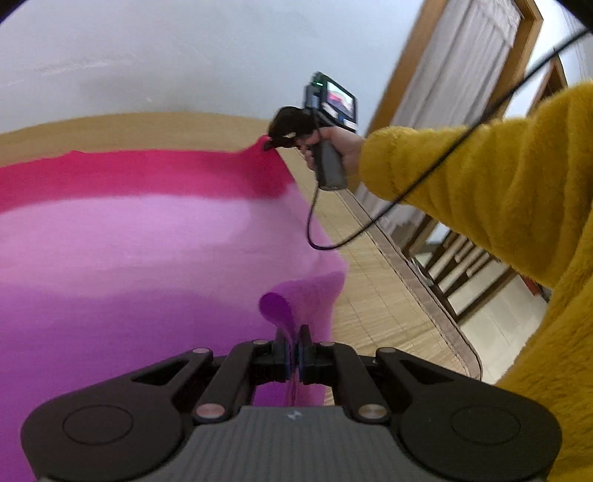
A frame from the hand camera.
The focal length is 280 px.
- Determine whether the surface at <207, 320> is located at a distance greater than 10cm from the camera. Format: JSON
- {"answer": true}
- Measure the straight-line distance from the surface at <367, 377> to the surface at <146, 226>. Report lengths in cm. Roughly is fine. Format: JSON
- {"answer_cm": 31}
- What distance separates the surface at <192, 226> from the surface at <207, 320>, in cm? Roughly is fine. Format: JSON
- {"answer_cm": 13}
